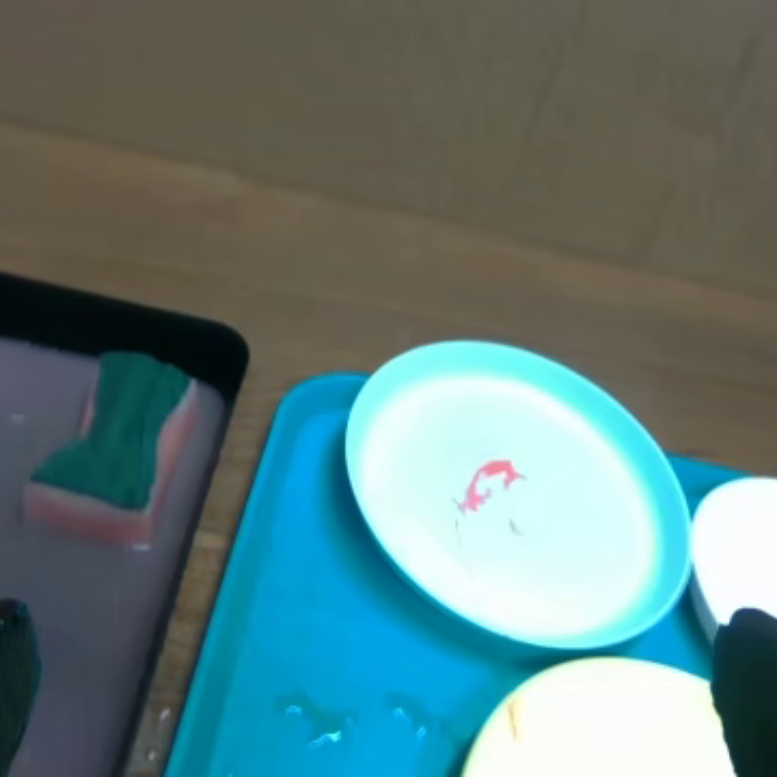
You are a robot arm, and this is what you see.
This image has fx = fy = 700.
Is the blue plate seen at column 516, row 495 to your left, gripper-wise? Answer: Nope.
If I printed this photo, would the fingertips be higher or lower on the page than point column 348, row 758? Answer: Higher.
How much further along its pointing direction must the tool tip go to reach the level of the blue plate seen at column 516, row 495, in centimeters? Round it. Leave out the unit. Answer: 24
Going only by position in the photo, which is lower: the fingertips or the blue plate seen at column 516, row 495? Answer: The fingertips.
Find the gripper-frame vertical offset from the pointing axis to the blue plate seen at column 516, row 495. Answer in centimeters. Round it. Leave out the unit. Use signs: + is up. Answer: -14
